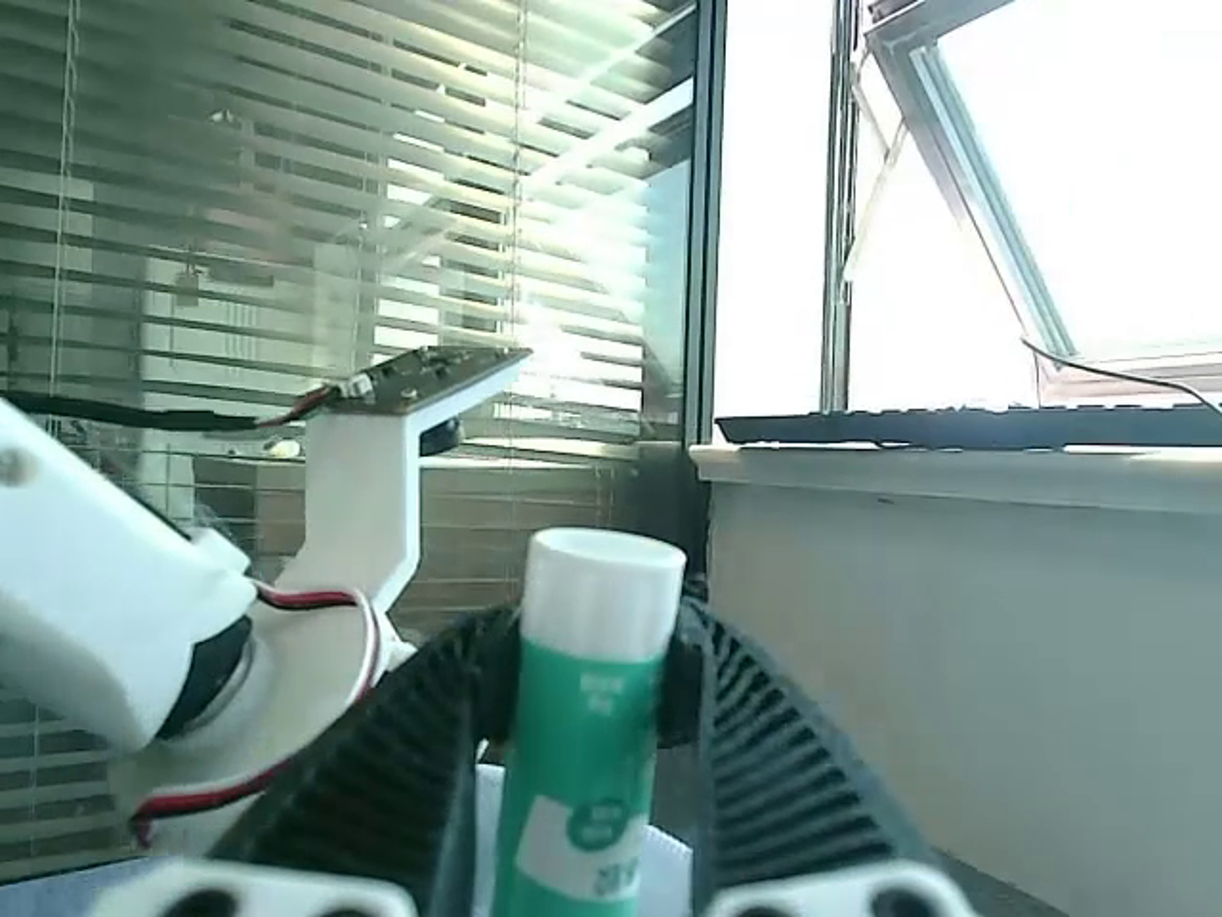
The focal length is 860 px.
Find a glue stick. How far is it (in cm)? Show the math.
Position in the image: (583, 747)
Edge pixels: (514, 719), (655, 735)
Span in pixels = √((655 − 514)² + (735 − 719)²) = 142 px
Actual span ≈ 1.9 cm
Depth = focal length × actual span / span in pixels = 860 × 1.9 / 142 = 11.5 cm
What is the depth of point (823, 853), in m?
0.081
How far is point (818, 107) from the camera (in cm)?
86.4
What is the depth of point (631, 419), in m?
0.786
